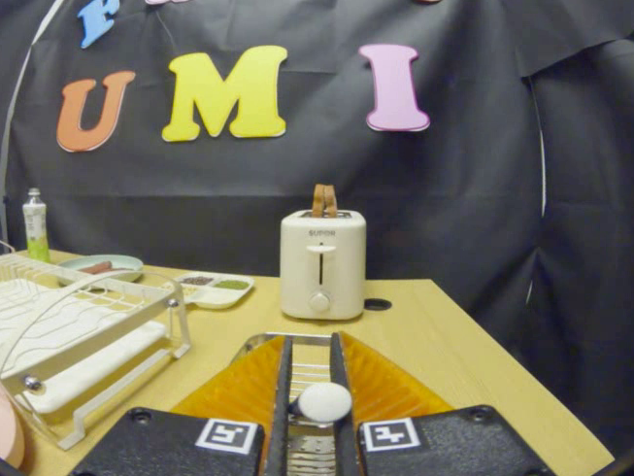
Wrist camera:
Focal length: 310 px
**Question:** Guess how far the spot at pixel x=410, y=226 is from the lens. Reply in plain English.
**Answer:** About 0.730 m.

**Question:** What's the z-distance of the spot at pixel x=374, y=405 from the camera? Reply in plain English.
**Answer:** The spot at pixel x=374, y=405 sits about 0.088 m away.

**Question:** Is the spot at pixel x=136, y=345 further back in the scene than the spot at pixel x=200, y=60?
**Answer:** no

